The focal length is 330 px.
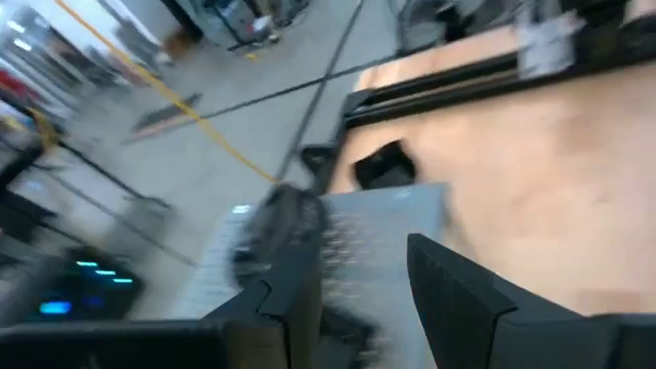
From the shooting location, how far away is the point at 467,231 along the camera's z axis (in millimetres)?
369

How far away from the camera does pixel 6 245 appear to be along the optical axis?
6.032 ft

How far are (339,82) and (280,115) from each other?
549mm

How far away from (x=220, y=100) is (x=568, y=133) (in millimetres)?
3654

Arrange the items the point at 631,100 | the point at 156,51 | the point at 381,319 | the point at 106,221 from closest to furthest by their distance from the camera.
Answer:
the point at 381,319, the point at 631,100, the point at 106,221, the point at 156,51

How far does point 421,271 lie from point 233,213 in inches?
10.93

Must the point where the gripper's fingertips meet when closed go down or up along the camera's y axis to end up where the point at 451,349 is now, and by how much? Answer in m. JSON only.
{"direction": "down", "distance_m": 0.018}

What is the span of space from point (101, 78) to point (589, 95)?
6692 millimetres

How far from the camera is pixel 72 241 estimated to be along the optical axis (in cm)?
233.2

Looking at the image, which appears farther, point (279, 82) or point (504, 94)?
point (279, 82)

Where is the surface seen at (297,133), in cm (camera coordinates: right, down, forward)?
(-23.5, -38.8, 238.1)

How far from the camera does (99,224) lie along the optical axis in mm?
2980

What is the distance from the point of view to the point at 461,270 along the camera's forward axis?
7.7 cm

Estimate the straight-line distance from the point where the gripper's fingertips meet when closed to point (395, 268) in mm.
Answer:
110

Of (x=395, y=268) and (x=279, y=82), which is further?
(x=279, y=82)

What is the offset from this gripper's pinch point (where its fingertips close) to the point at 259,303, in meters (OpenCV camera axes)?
(-0.024, 0.003, -0.046)

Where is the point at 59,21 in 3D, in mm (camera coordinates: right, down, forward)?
(-3873, -2389, 4700)

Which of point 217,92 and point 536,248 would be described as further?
point 217,92

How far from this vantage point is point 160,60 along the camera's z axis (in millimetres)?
5585

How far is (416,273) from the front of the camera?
96 mm

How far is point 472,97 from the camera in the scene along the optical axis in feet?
1.602

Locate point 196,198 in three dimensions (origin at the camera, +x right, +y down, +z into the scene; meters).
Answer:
(-1.032, 0.080, 2.543)

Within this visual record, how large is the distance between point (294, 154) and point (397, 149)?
6.010 feet

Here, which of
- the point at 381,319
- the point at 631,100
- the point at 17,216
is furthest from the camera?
the point at 17,216

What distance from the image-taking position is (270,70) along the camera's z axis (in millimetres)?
3442

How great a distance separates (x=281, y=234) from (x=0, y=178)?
251.5cm

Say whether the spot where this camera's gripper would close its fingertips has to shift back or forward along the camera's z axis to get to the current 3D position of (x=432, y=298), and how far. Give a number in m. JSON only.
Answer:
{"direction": "back", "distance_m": 0.024}
